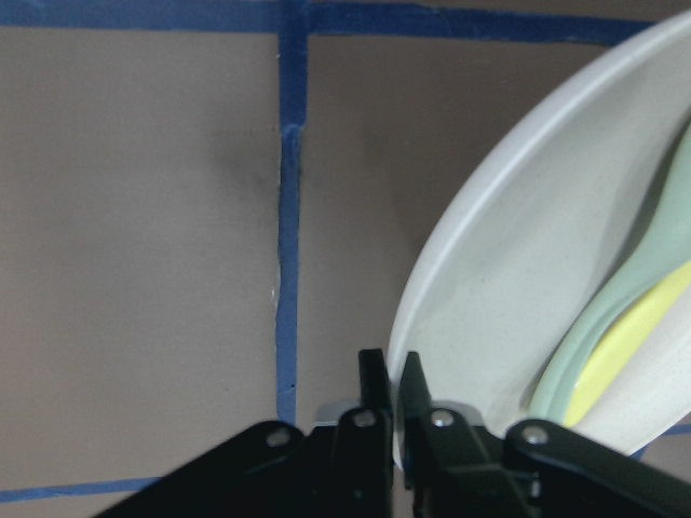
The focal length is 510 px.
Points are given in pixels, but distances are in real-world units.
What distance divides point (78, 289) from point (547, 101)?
190 mm

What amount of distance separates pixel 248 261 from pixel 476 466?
0.147 meters

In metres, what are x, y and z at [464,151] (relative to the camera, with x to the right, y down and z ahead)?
(0.045, -0.043, 0.206)

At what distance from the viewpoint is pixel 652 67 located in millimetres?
124

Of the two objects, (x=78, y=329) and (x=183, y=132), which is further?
(x=78, y=329)

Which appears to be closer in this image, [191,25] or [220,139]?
[191,25]

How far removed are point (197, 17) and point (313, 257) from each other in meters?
0.101

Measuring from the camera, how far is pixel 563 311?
18.1 cm

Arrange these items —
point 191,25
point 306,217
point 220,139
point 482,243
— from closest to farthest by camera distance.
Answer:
1. point 482,243
2. point 191,25
3. point 220,139
4. point 306,217

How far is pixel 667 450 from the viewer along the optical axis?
1.145 feet

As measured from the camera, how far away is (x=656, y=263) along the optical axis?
0.167m

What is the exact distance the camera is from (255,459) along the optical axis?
98 mm

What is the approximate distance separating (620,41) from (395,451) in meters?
0.173

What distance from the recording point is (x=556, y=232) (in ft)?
0.510

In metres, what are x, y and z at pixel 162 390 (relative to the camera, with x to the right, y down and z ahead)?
(-0.092, 0.064, 0.243)

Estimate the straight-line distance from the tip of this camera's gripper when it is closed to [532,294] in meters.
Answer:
0.056

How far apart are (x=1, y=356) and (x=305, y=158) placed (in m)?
0.159

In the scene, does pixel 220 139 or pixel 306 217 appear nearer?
pixel 220 139

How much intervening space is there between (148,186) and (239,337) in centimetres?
8.1

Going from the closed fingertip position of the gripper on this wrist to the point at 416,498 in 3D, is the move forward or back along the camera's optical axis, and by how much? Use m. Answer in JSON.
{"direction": "back", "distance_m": 0.045}

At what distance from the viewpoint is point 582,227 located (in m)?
0.158

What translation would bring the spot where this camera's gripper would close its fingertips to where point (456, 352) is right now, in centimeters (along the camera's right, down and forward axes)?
(2.3, -0.7, 1.0)

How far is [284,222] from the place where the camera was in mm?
209

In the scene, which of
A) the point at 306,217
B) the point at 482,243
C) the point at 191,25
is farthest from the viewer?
the point at 306,217

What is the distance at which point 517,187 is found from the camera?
0.442ft

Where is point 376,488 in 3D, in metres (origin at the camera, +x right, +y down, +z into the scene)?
(0.004, 0.038, 0.083)

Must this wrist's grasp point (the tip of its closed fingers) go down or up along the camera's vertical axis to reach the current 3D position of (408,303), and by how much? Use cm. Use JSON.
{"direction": "up", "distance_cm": 2.7}
